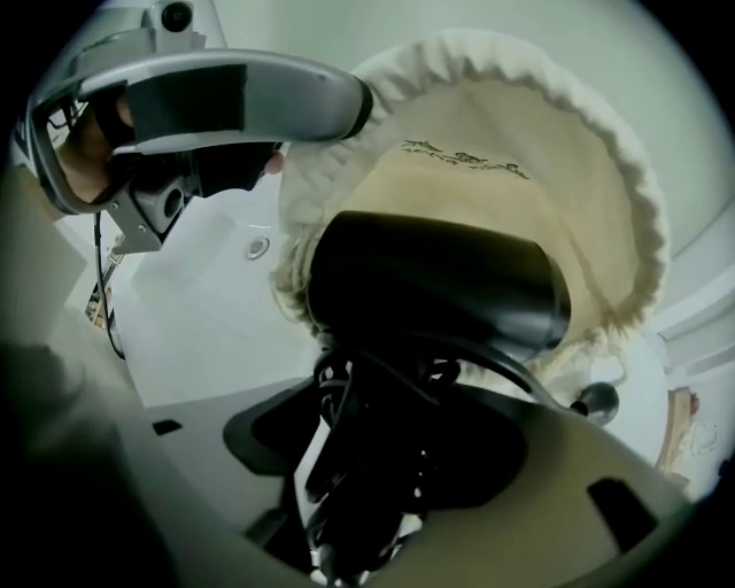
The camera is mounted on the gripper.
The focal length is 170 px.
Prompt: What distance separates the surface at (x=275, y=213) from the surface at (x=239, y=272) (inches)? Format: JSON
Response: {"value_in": 6.3}

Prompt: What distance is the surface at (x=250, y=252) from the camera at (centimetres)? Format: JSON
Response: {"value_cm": 35.5}

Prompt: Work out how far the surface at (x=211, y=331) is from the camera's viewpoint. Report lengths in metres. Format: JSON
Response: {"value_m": 0.258}

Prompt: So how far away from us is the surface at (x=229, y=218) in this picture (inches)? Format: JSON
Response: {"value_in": 16.2}

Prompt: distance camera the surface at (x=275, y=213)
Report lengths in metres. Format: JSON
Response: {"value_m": 0.355}

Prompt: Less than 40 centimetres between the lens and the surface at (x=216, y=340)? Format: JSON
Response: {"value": true}

